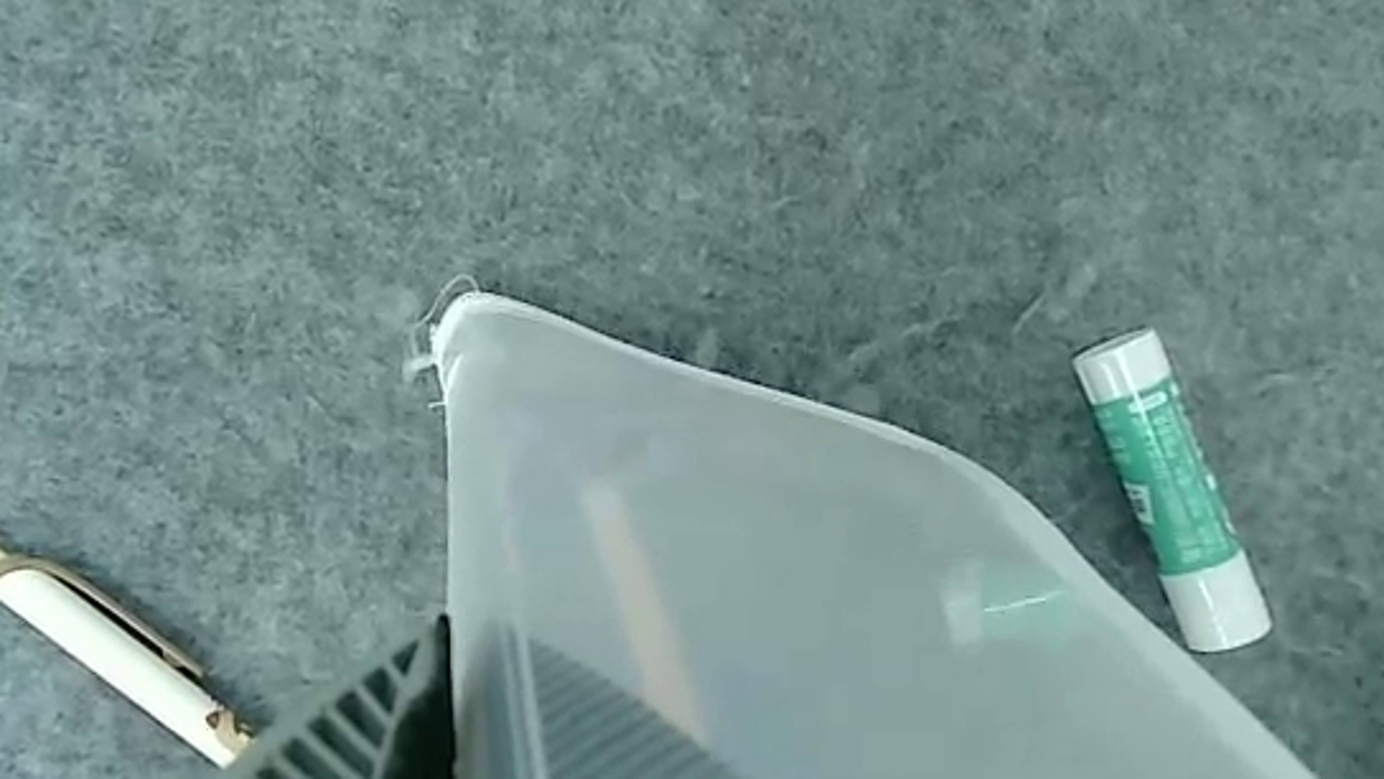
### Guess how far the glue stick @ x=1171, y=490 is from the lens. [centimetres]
Around 26.3 cm.

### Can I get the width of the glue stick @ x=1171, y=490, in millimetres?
Around 20 mm.

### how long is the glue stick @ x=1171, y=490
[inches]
Around 3.0 in.

